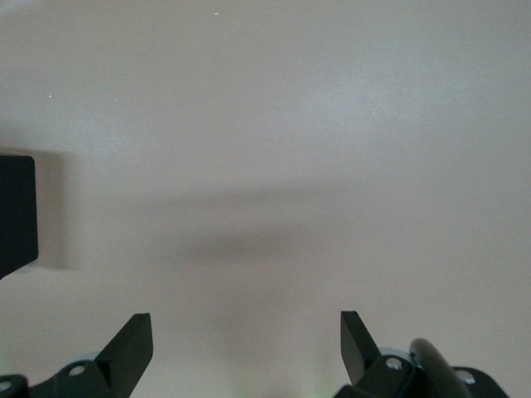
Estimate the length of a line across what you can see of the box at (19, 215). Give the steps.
Real size ≈ 22.1 cm
Edge pixels: (19, 155), (19, 268)
Apparent size = 268 − 155 = 113 px
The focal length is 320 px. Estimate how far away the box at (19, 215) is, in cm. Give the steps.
Depth = focal length × real size / apparent size = 320 × 22.1 / 113 = 62.6 cm
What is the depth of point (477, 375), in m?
0.094
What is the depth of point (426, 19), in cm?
50.5
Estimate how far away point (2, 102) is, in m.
0.632
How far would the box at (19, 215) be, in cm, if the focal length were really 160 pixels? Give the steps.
Depth = focal length × real size / apparent size = 160 × 22.1 / 113 = 31.3 cm
